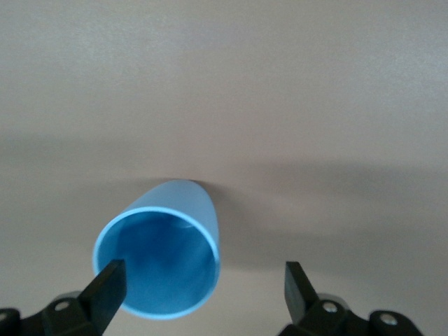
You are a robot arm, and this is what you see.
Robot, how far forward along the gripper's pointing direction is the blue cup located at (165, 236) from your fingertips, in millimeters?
Something like 87 mm.
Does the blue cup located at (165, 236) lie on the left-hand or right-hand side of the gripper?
Left, as far as I can tell.
